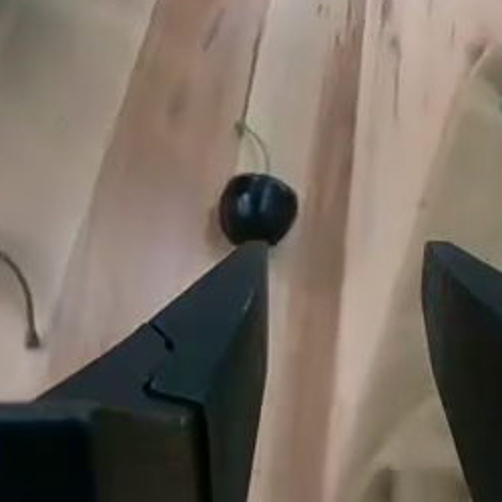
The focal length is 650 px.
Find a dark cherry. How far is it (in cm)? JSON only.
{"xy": [260, 199], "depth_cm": 20.5}
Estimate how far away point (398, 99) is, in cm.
27.7
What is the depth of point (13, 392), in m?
0.17
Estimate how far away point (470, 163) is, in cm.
26.9
